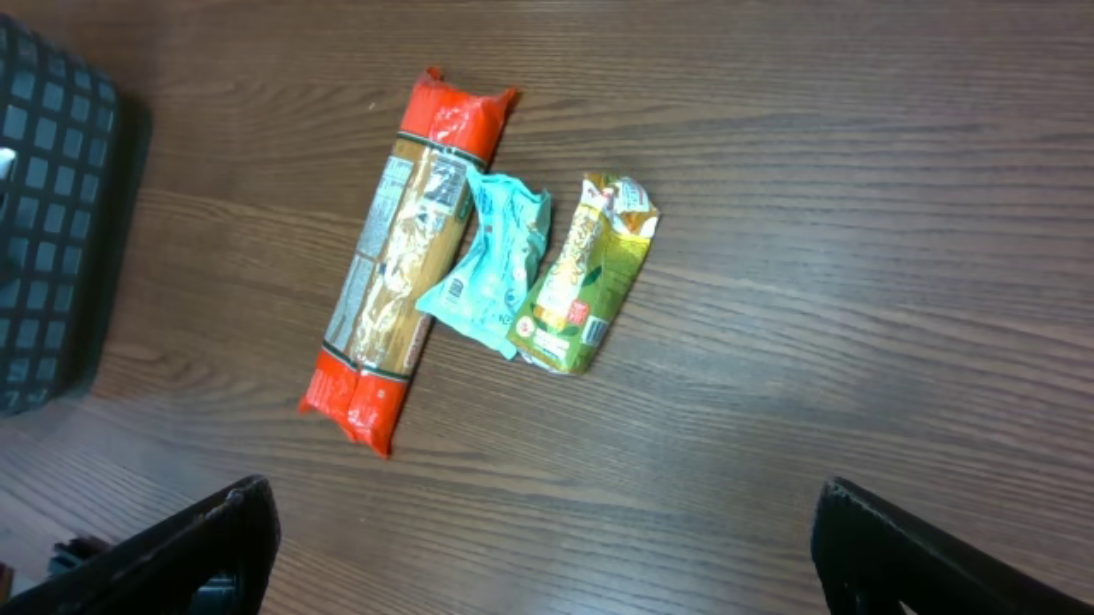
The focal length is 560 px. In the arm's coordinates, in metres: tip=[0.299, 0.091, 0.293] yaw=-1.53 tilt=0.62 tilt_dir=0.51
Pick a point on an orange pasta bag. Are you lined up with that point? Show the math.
Orange pasta bag: at (453, 120)
Spot straight below the gripper: (679, 404)
Gap right in the image ≈ -0.162 m
Gap up in the image ≈ 0.214 m
Image right, in the arm's axes = (cos(yaw), sin(yaw)) = (cos(-1.53), sin(-1.53)) = (0.041, -0.999)
Image up, in the arm's axes = (-sin(yaw), cos(yaw)) = (0.999, 0.041)
Move = gap right × image right + gap up × image up = -0.162 × (0.041, -0.999) + 0.214 × (0.999, 0.041) = (0.207, 0.171) m
Target = tip + move = (0.299, 0.091) + (0.207, 0.171) = (0.506, 0.262) m
Length of the move = √(0.207² + 0.171²) = 0.268 m
Lined up (within 0.02 m)? 0.268 ≥ 0.02, so no
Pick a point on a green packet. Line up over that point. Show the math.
Green packet: at (568, 313)
Spot straight below the gripper: (679, 404)
Gap right in the image ≈ -0.068 m
Gap up in the image ≈ 0.060 m
Image right, in the arm's axes = (cos(yaw), sin(yaw)) = (cos(-1.53), sin(-1.53)) = (0.041, -0.999)
Image up, in the arm's axes = (-sin(yaw), cos(yaw)) = (0.999, 0.041)
Move = gap right × image right + gap up × image up = -0.068 × (0.041, -0.999) + 0.060 × (0.999, 0.041) = (0.057, 0.070) m
Target = tip + move = (0.299, 0.091) + (0.057, 0.070) = (0.356, 0.161) m
Length of the move = √(0.057² + 0.070²) = 0.090 m
Lined up before the move (within 0.02 m)? 0.090 ≥ 0.02, so no
